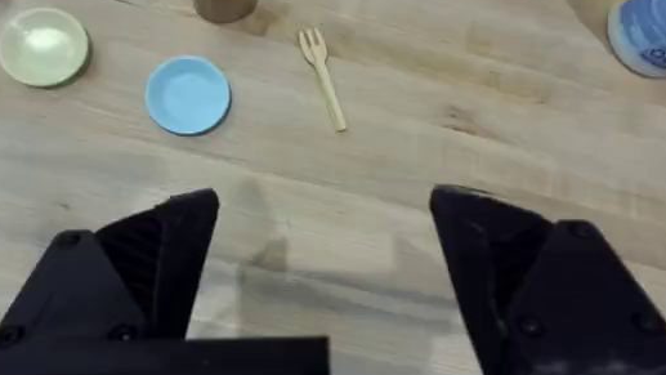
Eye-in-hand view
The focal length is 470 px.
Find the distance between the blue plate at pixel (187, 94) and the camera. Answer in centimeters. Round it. That's 45cm.
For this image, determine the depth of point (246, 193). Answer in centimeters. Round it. It's roughly 45cm from the lens.
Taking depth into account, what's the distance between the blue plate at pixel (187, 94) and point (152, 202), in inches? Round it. Looks like 4in.
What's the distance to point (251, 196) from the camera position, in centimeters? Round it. Its depth is about 45cm.
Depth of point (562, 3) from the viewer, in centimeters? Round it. Roughly 54cm from the viewpoint.
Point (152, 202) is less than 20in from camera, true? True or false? true
